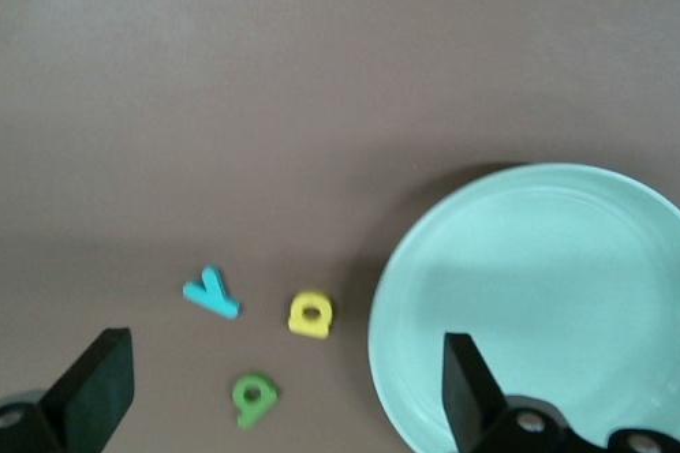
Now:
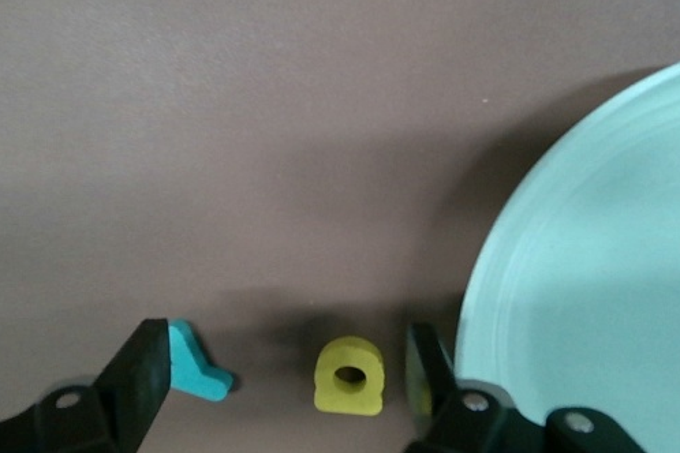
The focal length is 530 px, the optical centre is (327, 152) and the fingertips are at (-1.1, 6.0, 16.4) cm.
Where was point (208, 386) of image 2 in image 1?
[226, 308]
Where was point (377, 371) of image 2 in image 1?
[328, 312]
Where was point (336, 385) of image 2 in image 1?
[302, 318]
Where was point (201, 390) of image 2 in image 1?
[222, 310]
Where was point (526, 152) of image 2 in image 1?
[435, 195]
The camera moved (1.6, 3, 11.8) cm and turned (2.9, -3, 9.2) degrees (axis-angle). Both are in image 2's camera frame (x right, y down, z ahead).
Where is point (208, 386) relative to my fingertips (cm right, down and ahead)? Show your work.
Same point in image 1: (226, 308)
Lens distortion: small
With the camera's turn undone = (226, 308) rotated by (-2.9, 3, -9.2) degrees = (281, 348)
Parallax in x = 281 - 208 = 73 px
Pixels from centre = 281 - 327 = -46 px
Depth = (focal length · move right - pixels from centre · move ahead) / parallax = (530 · 1.6 - (-46) · 11.8) / 73 = (848 - (-542.8)) / 73 = 1390.8 / 73 = 19.1 cm
Right of the camera = (x - centre x) · depth / focal length = (208 - 327) · 19.1 / 530 = -4.3 cm
Down from the camera = (y - centre y) · depth / focal length = (386 - 152) · 19.1 / 530 = 8.4 cm
Offset = (right, down, depth) - fingertips = (-4.3, 8.4, 19.1) - (-1.1, 6.0, 16.4) = (-3.2, 2.4, 2.7) cm
Between the fingers? no
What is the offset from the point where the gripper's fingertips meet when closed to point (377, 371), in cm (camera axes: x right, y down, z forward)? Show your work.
Same point in image 1: (328, 312)
Lens distortion: small
With the camera's turn undone = (328, 312) rotated by (-2.9, 3, -9.2) degrees = (384, 338)
Parallax in y = 338 - 371 = -33 px
Pixels from centre = 338 - 152 = 186 px
Depth = (focal length · move down - pixels from centre · move ahead) / parallax = (530 · 3 - 186 · 11.8) / (-33) = (1590 - 2194.8) / (-33) = -604.8 / (-33) = 18.3 cm
Right of the camera = (x - centre x) · depth / focal length = (377 - 327) · 18.3 / 530 = 1.7 cm
Down from the camera = (y - centre y) · depth / focal length = (371 - 152) · 18.3 / 530 = 7.6 cm
Offset = (right, down, depth) - fingertips = (1.7, 7.6, 18.3) - (-1.1, 6.0, 16.4) = (2.8, 1.6, 1.9) cm
Between the fingers? no
